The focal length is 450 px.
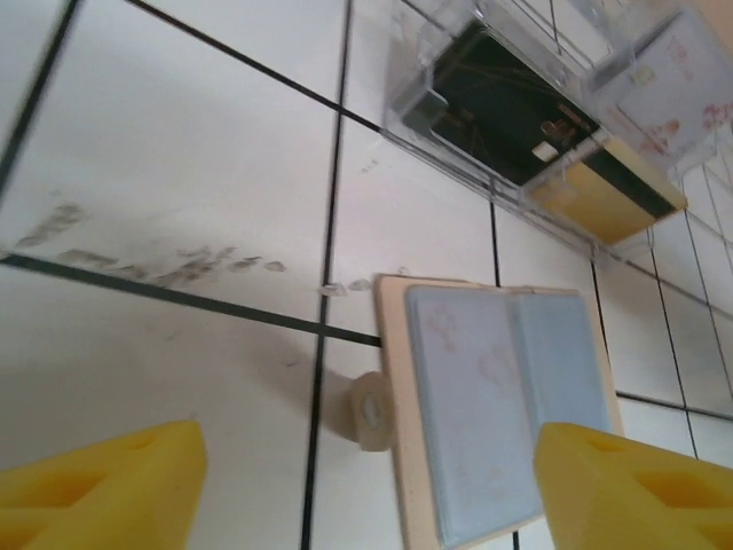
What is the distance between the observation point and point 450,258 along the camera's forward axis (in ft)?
0.701

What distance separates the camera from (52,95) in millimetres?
130

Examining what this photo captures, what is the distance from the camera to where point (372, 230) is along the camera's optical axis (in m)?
0.190

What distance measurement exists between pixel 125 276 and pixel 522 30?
337 millimetres

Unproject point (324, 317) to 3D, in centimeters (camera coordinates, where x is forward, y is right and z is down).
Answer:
(16.3, -1.4, 1.4)

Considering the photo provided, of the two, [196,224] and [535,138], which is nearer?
[196,224]

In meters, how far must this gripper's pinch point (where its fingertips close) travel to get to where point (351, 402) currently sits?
0.067

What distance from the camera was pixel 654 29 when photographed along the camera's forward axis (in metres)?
0.228

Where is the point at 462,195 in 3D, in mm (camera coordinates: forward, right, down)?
(233, 50, -42)

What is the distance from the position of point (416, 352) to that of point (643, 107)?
0.206m

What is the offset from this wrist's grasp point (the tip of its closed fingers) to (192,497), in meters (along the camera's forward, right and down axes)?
(-0.003, -0.036, 0.010)

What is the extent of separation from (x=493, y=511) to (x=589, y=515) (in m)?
0.113

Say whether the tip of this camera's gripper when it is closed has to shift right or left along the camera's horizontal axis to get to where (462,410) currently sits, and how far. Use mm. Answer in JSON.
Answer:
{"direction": "right", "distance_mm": 38}

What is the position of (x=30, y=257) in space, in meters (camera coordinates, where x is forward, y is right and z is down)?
(0.116, -0.086, -0.005)

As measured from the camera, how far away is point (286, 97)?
18.2 centimetres

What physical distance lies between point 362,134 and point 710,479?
17.3 centimetres

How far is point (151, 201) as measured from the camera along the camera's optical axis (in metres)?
0.139

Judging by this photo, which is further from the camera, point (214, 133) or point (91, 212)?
point (214, 133)

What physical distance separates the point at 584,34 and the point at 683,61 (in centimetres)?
20.5

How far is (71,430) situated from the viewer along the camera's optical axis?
0.111 metres

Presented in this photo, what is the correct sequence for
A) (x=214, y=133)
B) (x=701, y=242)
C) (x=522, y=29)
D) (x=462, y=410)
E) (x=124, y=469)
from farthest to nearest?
(x=701, y=242), (x=522, y=29), (x=462, y=410), (x=214, y=133), (x=124, y=469)

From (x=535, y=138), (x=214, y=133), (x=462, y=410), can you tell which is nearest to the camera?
(x=214, y=133)

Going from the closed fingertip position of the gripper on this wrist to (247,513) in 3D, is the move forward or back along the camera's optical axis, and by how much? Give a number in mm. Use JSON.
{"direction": "forward", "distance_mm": 35}

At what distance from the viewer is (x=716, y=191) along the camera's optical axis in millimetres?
535

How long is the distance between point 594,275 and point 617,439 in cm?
23.9

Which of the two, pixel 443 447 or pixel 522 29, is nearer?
pixel 443 447

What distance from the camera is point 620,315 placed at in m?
0.300
